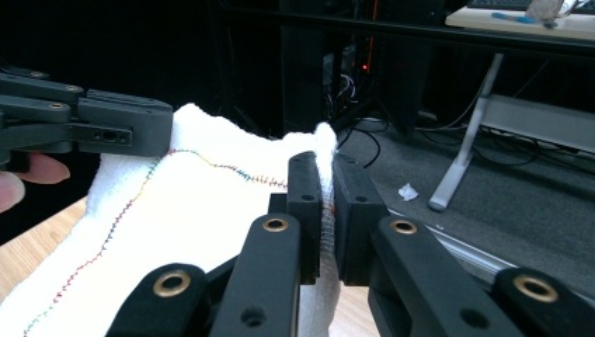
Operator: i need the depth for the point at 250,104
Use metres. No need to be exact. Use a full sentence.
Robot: From the lens, the point at 250,104 is about 1.56 metres away.
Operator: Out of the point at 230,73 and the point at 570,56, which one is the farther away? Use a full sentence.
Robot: Of the pair the point at 230,73 and the point at 570,56, the one farther out is the point at 230,73.
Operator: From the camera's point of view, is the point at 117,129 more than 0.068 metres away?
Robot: yes
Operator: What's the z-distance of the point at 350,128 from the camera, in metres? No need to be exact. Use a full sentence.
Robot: The point at 350,128 has a depth from the camera of 1.86 metres.
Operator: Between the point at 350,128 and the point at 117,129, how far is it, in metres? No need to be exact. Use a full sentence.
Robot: From the point at 117,129 to the point at 350,128 it is 1.79 metres.
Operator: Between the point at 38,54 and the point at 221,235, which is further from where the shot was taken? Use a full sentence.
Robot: Seen from the camera, of the point at 221,235 and the point at 38,54 the further one is the point at 38,54.
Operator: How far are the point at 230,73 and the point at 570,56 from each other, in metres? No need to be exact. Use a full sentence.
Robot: The straight-line distance between the point at 230,73 and the point at 570,56 is 1.17 metres.
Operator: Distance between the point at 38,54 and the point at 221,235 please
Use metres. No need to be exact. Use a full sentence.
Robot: In the real scene, the point at 38,54 and the point at 221,235 are separated by 1.17 metres, point to point.
